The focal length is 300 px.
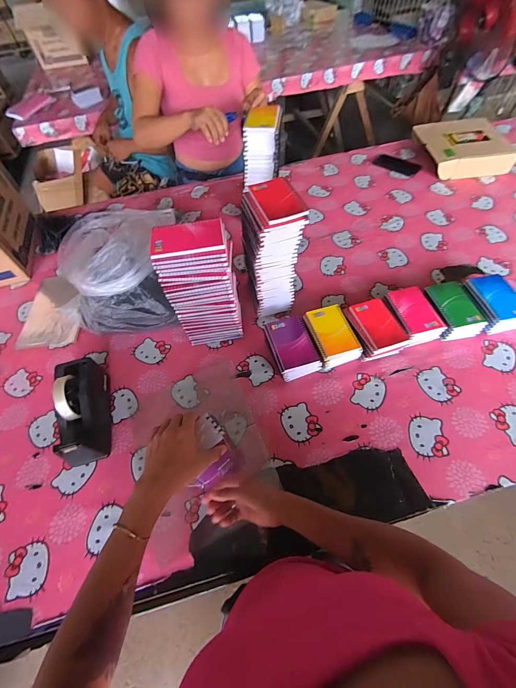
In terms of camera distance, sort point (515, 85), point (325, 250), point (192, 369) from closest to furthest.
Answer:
point (192, 369) → point (325, 250) → point (515, 85)

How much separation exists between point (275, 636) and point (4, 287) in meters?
1.122

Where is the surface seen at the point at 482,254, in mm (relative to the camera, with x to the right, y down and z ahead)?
(666, -266, 890)

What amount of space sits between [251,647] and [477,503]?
151.5 centimetres

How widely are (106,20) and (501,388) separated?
6.152ft

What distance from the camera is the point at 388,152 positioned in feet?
3.985

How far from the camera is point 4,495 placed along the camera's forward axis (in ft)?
1.976

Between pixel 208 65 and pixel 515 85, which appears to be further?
pixel 515 85

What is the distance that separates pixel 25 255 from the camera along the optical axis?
0.968m

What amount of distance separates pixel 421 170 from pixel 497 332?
0.747m

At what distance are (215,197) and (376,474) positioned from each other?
3.409 ft

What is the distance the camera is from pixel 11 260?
0.885m

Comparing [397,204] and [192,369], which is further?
[397,204]

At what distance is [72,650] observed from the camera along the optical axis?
0.305m

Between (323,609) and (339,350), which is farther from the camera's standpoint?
(339,350)

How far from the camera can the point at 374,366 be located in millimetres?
704

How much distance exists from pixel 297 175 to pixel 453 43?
147.4cm

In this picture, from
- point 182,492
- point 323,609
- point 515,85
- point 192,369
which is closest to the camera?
point 323,609

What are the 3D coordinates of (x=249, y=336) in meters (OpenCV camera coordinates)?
(-0.022, -0.018, 0.766)

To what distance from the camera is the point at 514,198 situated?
1.031m

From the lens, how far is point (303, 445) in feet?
2.028

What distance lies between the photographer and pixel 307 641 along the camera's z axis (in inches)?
10.61

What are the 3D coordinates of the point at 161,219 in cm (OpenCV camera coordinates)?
(-27.6, -35.5, 85.5)
